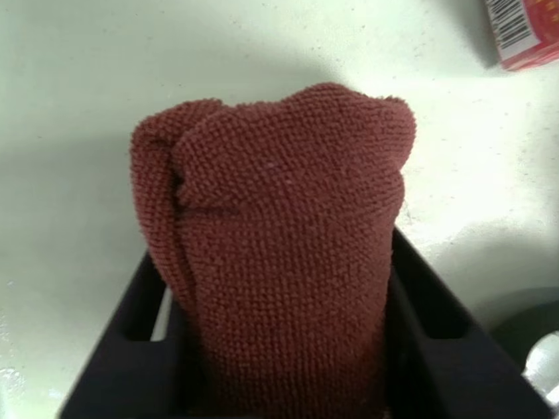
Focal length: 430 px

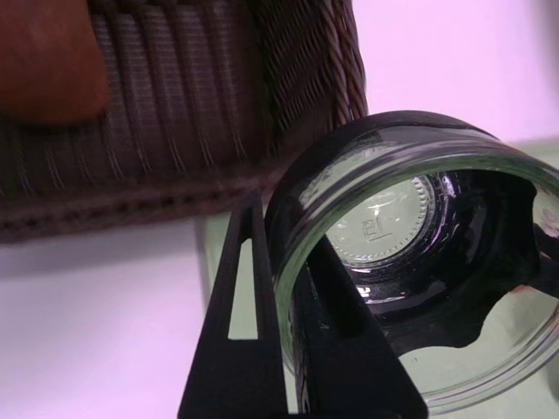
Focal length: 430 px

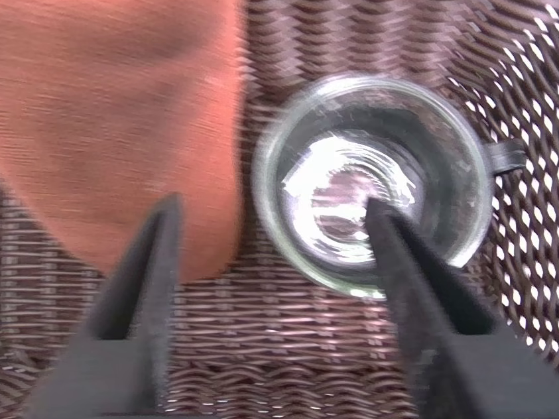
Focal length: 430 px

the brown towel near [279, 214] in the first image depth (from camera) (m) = 0.083
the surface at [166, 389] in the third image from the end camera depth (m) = 0.074
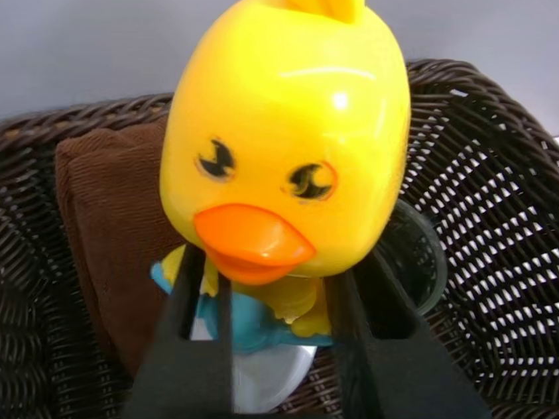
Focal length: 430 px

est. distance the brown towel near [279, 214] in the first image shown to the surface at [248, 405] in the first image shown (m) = 0.041
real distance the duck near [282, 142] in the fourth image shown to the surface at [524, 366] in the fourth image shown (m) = 0.216
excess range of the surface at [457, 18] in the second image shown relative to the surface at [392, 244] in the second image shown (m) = 0.211
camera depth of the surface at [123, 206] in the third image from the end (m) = 0.203
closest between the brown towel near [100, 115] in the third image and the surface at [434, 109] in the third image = brown towel near [100, 115] in the third image
